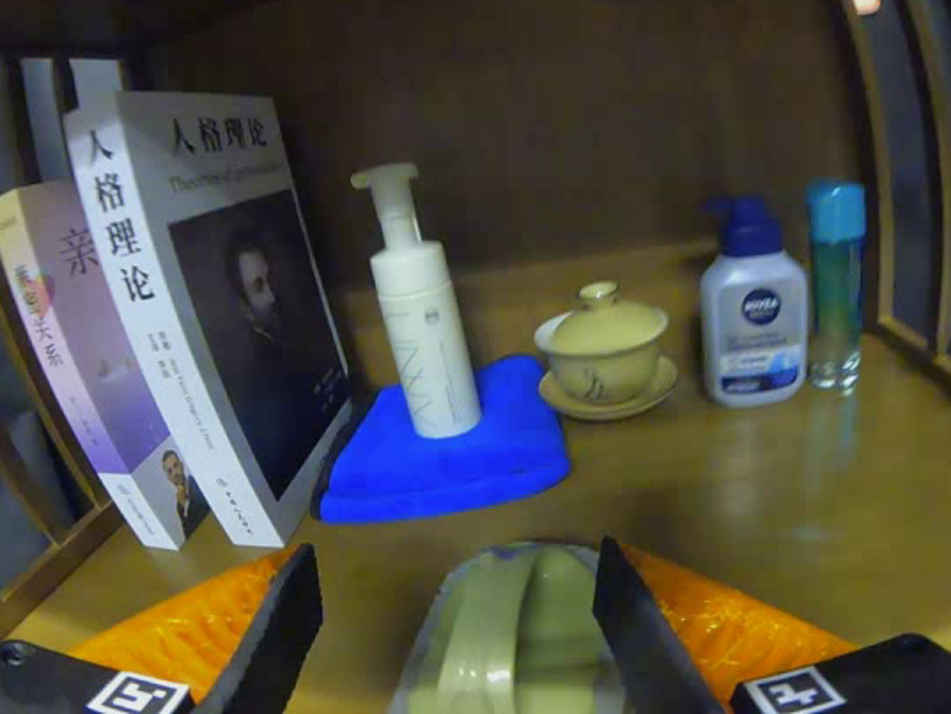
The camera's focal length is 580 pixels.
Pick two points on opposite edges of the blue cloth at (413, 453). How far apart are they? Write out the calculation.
Actual size ≈ 12.7 cm
Edge pixels: (332, 475), (556, 416)
Size in pixels = √((556 - 332)² + (475 - 416)²) = 232 px
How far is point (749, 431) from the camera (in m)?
0.293
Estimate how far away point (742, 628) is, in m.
0.091
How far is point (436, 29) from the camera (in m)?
0.342
